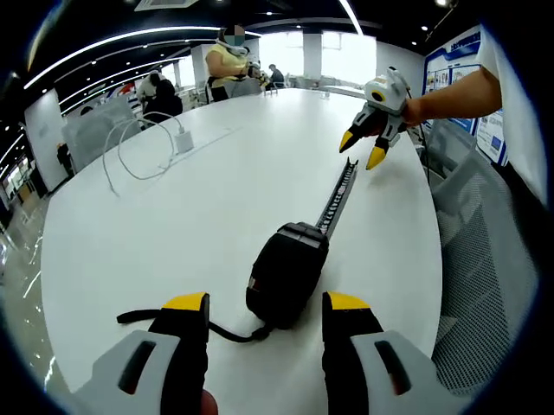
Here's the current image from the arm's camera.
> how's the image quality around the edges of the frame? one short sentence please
the edges are warped by a wide-angle lens and the corners go dark.
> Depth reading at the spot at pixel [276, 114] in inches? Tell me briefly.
About 28.0 in from the camera.
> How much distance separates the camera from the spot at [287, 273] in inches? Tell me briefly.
Approximately 4.4 in.
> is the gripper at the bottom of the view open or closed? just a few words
it's open
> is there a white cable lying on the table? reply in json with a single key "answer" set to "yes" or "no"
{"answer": "yes"}
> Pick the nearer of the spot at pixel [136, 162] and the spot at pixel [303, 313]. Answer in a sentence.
The spot at pixel [303, 313] is nearer.
